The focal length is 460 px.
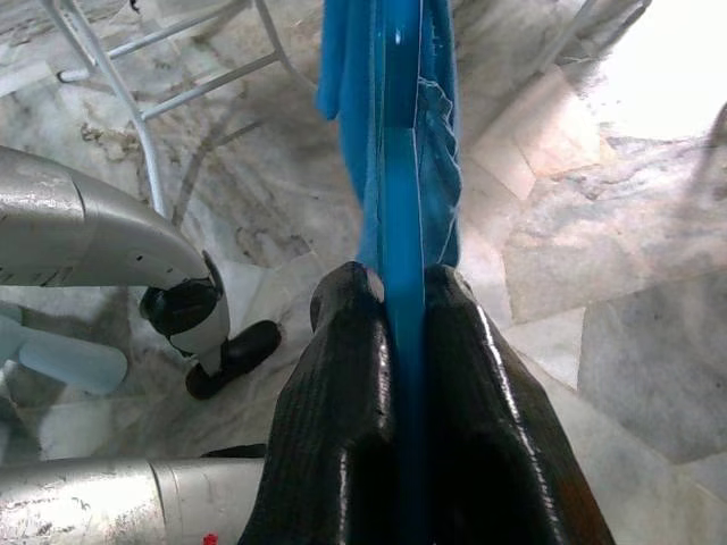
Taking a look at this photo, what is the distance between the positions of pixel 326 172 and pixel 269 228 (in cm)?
18.0

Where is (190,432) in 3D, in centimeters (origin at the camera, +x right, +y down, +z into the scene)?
(-30.0, 28.4, 79.9)

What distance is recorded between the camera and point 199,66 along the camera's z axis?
115.5 centimetres

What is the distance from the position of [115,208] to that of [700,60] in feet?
4.48

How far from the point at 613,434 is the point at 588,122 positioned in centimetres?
68.6

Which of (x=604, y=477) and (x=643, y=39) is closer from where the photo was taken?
(x=604, y=477)

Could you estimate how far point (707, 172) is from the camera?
0.99 meters

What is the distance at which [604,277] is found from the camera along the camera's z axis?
89.1 centimetres

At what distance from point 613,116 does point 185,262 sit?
102.4 cm

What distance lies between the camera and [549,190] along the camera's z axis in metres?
0.98

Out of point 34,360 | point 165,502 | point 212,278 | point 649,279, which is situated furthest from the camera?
point 649,279

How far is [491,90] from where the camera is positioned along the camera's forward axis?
1.10m

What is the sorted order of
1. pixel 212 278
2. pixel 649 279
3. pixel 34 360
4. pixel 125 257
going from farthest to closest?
pixel 649 279 → pixel 34 360 → pixel 212 278 → pixel 125 257

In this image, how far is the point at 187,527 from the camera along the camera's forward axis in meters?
0.27

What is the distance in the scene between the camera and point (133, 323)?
0.89 metres

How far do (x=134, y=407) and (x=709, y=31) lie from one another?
62.78 inches

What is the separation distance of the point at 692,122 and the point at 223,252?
3.573 feet

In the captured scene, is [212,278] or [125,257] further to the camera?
[212,278]

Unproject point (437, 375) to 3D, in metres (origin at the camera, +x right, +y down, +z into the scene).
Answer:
(0.011, 0.015, 0.067)

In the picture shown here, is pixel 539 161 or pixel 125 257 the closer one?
pixel 125 257

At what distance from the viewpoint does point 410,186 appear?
0.09m

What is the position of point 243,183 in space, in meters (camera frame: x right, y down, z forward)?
(-0.260, -0.186, 1.001)

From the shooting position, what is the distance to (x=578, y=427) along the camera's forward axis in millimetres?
780
